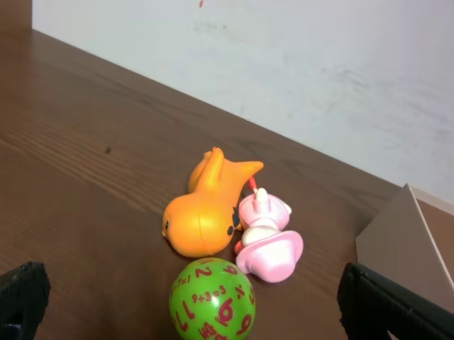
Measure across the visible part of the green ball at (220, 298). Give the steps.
Real span ≈ 6.2 cm
Edges: (170, 298), (254, 298)
Apparent span = 254 - 170 = 84 px
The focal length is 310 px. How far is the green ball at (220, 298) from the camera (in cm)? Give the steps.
Distance from the camera = focal length × real span / apparent span = 310 × 6.2 / 84 = 22.9 cm
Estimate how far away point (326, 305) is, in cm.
31.3
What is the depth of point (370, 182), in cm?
56.4
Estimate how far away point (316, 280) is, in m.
0.34
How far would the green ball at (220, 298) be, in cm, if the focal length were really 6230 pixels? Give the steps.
Distance from the camera = focal length × real span / apparent span = 6230 × 6.2 / 84 = 459.8 cm
